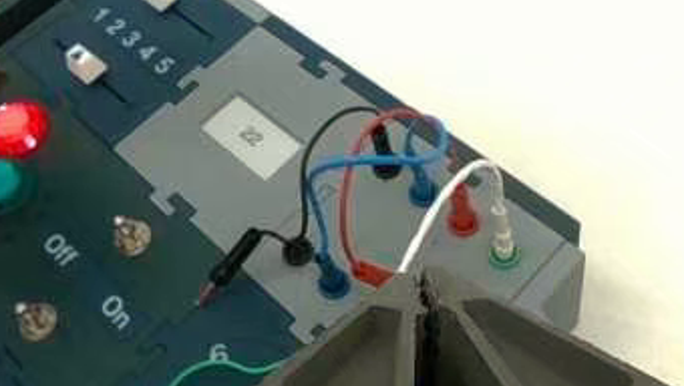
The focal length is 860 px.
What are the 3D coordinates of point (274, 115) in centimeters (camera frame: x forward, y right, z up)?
(41.8, -3.3, 3.8)

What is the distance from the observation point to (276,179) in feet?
1.310

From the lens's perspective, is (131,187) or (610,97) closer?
(131,187)

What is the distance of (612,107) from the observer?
1.489ft

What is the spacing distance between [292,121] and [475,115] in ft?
0.370

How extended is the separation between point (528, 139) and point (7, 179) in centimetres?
26.5

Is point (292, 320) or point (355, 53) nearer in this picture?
point (292, 320)

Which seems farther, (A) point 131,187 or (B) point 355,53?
(B) point 355,53

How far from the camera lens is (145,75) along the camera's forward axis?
1.464ft

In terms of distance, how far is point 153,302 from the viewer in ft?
1.240

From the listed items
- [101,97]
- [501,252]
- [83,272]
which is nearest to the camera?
[501,252]

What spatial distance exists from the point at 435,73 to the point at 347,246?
161 mm

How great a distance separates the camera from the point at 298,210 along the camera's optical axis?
389mm

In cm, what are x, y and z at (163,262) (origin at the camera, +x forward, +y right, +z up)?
(38.7, -7.9, -3.1)

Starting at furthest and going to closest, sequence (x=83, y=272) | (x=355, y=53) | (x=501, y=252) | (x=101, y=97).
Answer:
(x=355, y=53)
(x=101, y=97)
(x=83, y=272)
(x=501, y=252)

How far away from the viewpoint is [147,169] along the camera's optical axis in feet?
1.363

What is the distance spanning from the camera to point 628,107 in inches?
17.79

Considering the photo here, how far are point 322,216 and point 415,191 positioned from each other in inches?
1.68

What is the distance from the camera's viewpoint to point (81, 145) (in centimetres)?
43.1

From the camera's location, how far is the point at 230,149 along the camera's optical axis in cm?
41.3

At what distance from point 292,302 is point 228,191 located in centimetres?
6.7

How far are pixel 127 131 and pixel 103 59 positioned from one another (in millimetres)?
54

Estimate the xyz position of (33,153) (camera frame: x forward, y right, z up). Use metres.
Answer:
(0.434, -0.155, 0.020)
